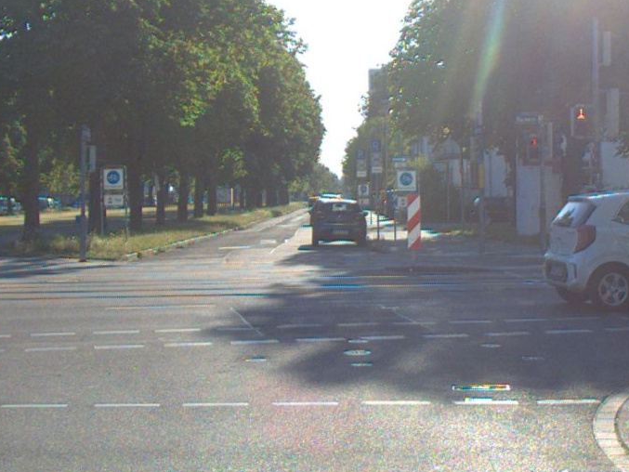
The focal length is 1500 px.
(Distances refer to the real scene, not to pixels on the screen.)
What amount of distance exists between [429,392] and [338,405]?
99 cm

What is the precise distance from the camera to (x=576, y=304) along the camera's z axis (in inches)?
737

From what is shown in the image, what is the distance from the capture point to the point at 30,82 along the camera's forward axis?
41.6 meters

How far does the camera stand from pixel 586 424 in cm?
1036

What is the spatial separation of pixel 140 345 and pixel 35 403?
4183mm

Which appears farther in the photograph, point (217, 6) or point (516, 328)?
point (217, 6)

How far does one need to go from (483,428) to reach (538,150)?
1075 inches

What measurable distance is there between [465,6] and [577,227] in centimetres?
3711

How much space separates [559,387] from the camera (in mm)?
12189

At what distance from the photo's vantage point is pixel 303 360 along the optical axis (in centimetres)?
1436

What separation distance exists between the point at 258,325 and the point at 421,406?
21.2 feet

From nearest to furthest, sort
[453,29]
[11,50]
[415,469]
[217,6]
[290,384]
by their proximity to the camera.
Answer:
[415,469], [290,384], [11,50], [453,29], [217,6]

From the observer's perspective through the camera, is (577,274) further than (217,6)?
No

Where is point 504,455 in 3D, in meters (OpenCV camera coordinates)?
(1.17, 1.29, 9.22)

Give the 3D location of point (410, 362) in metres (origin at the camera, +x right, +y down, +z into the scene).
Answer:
(0.89, 1.13, 14.01)

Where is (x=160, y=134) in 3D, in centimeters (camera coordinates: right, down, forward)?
(-660, -418, 6476)

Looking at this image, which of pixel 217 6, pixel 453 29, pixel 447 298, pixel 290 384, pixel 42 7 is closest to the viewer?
pixel 290 384

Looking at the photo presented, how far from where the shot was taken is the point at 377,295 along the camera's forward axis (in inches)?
832

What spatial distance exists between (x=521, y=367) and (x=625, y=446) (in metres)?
3.98

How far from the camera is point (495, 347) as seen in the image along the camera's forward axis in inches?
593

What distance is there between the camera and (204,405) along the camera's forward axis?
451 inches

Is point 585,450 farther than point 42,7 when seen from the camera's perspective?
No

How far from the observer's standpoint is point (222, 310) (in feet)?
63.5
